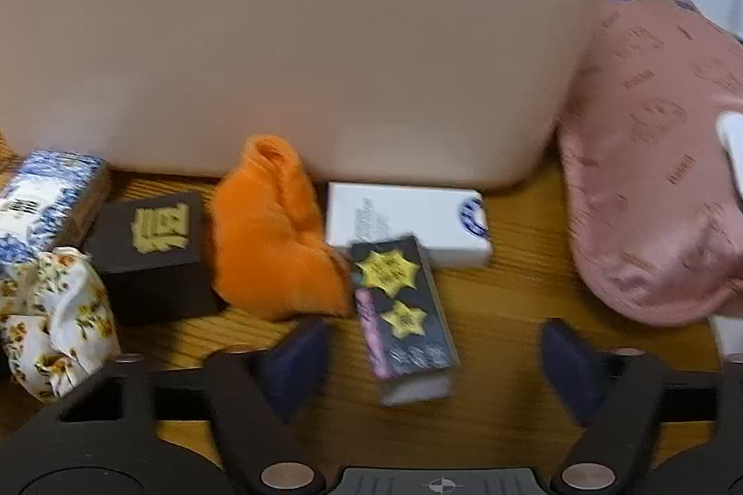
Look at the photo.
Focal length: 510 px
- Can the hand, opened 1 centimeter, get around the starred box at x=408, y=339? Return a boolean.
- false
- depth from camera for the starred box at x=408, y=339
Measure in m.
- 0.141 meters
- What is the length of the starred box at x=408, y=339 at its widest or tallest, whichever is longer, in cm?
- 5.2 centimeters
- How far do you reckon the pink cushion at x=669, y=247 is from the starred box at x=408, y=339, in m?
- 0.089 meters
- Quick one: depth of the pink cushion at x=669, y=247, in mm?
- 156 millimeters
